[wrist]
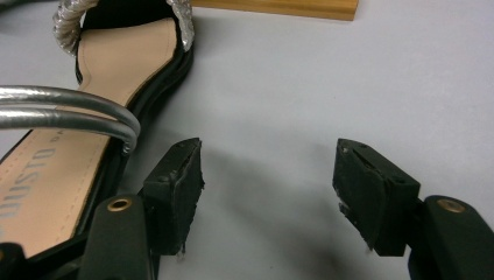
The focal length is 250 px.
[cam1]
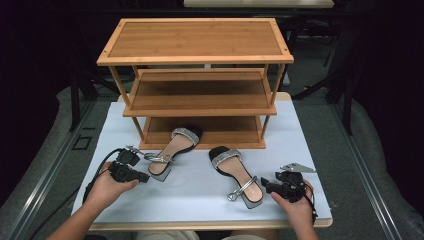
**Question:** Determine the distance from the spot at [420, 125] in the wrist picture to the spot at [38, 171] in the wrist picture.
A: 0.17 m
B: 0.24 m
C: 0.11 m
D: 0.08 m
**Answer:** A

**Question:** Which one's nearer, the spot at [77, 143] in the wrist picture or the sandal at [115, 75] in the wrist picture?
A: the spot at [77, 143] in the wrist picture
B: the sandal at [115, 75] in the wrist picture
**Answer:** A

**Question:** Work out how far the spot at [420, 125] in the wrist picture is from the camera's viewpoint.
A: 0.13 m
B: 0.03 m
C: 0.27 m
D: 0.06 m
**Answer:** A

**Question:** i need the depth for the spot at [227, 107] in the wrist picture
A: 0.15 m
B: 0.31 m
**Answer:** A

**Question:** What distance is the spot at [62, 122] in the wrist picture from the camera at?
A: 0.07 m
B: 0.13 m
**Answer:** A

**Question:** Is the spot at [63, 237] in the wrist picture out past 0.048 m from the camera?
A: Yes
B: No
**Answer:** A

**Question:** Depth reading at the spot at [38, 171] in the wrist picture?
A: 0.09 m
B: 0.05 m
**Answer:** A

